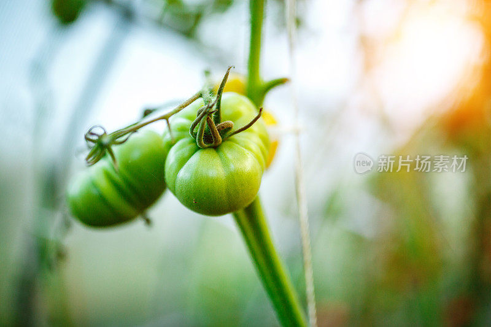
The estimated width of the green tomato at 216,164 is 5.7 cm.
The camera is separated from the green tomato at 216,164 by 18.9 cm.
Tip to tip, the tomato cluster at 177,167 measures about 10.5 cm.
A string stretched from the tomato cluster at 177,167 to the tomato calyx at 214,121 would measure 2.8 cm.
